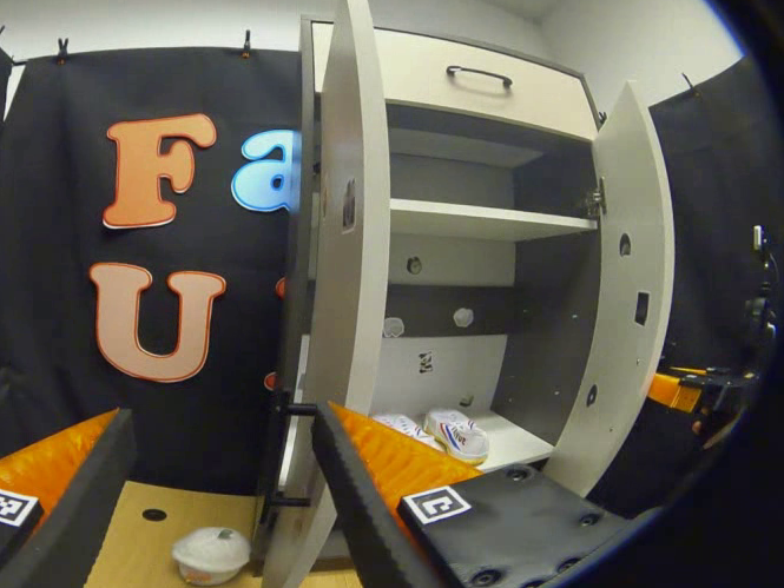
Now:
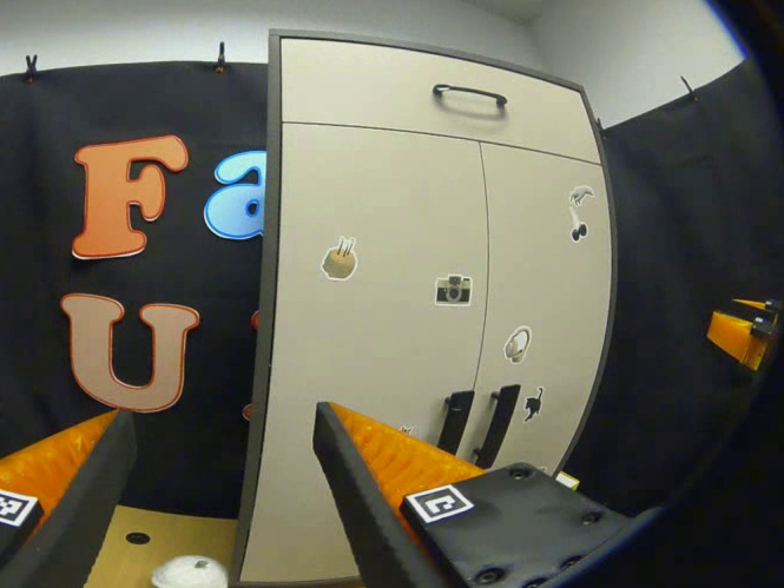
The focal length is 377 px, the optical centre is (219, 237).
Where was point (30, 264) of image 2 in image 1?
[59, 233]
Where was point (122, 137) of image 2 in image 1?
[152, 115]
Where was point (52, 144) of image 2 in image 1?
[84, 121]
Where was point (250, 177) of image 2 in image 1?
[275, 154]
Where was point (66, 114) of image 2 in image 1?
[98, 94]
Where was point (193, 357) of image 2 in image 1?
[219, 324]
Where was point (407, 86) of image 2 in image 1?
[423, 67]
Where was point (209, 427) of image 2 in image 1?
[230, 396]
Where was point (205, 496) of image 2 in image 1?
[225, 469]
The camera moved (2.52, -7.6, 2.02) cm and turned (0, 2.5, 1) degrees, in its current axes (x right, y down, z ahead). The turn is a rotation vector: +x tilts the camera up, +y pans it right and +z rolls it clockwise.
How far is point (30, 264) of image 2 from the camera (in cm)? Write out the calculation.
Same point in image 1: (59, 233)
Lens distortion: too large to triangulate
Estimated depth ≈ 88.6 cm
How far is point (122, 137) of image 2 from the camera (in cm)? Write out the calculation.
Same point in image 1: (152, 115)
Lens distortion: too large to triangulate
Estimated depth ≈ 94.0 cm
